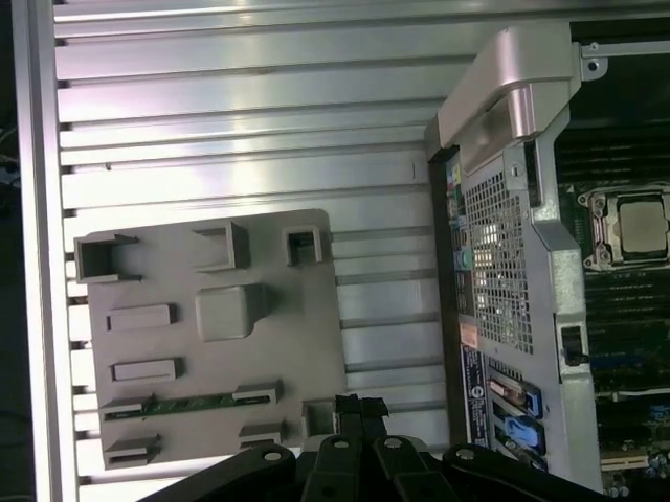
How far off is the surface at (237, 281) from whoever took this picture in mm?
366 millimetres
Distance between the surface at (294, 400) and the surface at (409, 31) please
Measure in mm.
353 millimetres
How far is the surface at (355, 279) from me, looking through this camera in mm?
376 millimetres
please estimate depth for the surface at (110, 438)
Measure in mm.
358 millimetres
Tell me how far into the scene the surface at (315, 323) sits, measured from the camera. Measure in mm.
368 millimetres
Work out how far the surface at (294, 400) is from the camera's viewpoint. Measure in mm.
364 millimetres
